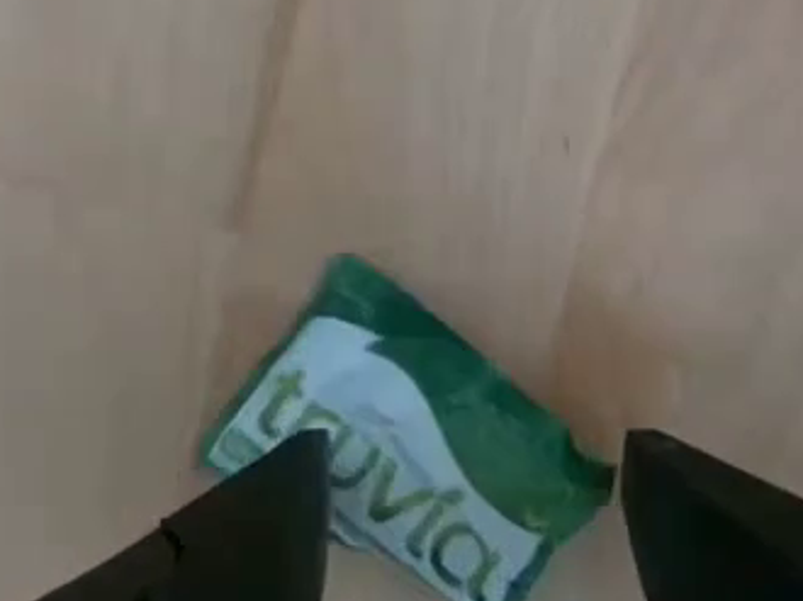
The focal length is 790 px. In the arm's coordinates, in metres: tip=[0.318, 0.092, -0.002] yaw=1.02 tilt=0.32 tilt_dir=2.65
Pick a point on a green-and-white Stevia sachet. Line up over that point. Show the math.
Green-and-white Stevia sachet: pixel (468, 487)
Spot straight below the gripper: (475, 458)
Error right in the picture: about -0.001 m
Error up in the picture: about -0.002 m
Picture right, in the arm's axes = (cos(yaw), sin(yaw)) = (cos(1.02), sin(1.02)) = (0.523, 0.852)
Picture up, in the arm's axes = (-sin(yaw), cos(yaw)) = (-0.852, 0.523)
Move = error right * picture right + error up * picture up = -0.001 * (0.523, 0.852) + (-0.002) * (-0.852, 0.523) = (0.001, -0.002) m
Goal = tip + move = (0.318, 0.092) + (0.001, -0.002) = (0.319, 0.090) m
Distance to move = sqrt(0.001^2 + (-0.002)^2) = 0.002 m
Already lined up (within 0.02 m)? 0.002 < 0.02, so yes
